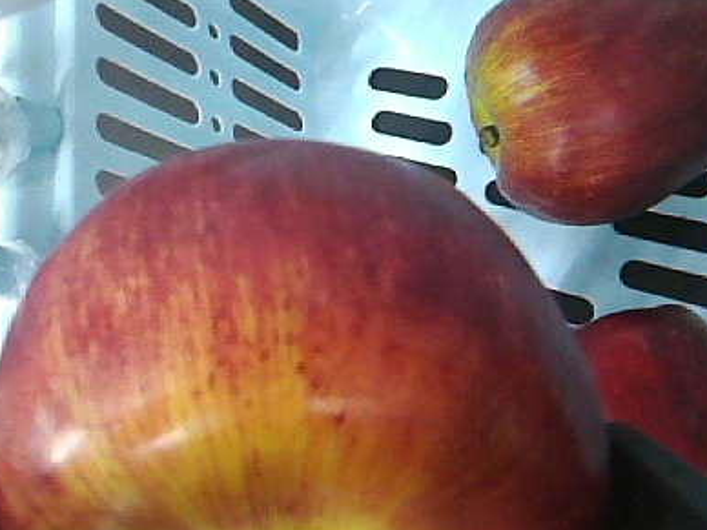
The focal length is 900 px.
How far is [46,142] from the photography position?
22.2cm

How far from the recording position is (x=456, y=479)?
8.8cm

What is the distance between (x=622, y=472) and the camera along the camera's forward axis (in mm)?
108

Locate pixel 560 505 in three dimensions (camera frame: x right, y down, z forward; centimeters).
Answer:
(2.1, 2.5, 9.6)

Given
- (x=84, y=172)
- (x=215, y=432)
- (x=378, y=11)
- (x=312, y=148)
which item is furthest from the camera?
(x=378, y=11)

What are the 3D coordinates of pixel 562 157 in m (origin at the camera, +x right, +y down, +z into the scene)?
(0.056, -0.029, 0.245)

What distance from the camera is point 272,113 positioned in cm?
31.9

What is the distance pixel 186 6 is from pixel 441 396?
0.232 m

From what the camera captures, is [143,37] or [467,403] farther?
[143,37]

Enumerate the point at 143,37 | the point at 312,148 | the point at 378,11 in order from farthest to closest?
1. the point at 378,11
2. the point at 143,37
3. the point at 312,148

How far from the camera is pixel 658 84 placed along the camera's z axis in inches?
9.38

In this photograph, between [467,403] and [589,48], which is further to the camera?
[589,48]

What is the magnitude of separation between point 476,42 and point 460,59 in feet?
0.246

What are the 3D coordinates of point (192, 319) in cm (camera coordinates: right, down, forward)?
(-1.6, 0.5, 8.8)

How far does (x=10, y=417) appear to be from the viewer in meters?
0.092

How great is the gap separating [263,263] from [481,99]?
0.180 meters

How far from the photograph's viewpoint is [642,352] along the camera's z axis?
245 mm

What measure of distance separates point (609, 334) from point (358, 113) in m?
0.140

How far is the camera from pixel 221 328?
0.287 feet

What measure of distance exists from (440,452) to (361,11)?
28.7cm

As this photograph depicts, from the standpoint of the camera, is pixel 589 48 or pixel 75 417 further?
pixel 589 48

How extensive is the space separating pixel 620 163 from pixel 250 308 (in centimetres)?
17.7

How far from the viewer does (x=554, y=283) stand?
12.12 inches
